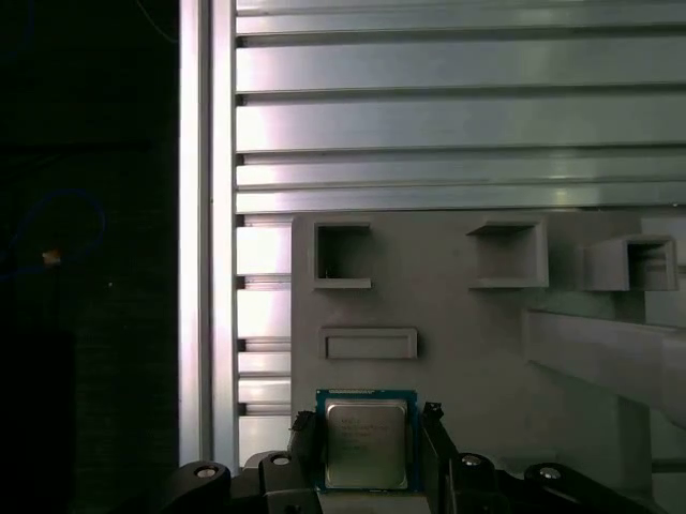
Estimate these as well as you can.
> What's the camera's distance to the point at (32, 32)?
47in
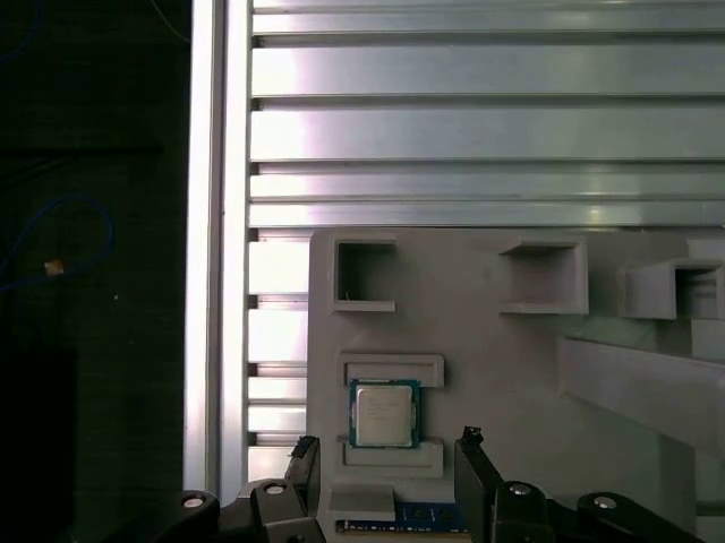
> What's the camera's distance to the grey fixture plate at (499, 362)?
10in
